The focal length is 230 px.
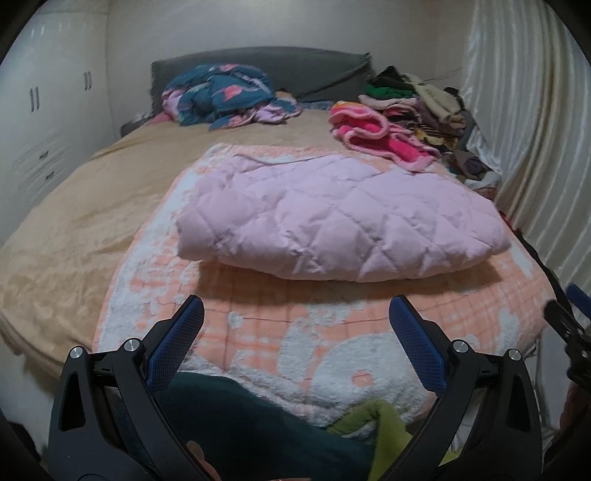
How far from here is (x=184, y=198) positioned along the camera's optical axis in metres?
0.512

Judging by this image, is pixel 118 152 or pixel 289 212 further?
pixel 118 152

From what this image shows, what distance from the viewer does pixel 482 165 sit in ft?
4.156

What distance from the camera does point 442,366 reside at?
60mm

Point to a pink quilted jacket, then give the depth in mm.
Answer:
(332, 218), 292 mm

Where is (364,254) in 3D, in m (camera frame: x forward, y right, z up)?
(0.290, 0.091, -0.025)

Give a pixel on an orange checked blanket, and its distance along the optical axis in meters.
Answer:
(259, 325), 0.279 meters

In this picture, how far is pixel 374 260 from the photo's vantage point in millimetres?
290

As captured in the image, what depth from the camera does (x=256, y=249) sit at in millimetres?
262

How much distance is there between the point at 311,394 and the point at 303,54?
241.0cm

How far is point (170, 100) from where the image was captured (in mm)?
1358

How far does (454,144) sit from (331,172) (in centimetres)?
199.9

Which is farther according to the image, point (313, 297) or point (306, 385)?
point (313, 297)

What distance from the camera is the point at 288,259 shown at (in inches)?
10.73

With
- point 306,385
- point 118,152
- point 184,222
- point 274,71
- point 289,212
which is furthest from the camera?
point 274,71

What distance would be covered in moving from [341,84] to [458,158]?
1.273 meters

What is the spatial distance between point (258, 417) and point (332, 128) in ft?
4.083

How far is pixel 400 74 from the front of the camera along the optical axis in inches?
66.12

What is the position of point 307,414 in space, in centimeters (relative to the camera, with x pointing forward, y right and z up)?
(21.5, 1.4, -21.8)
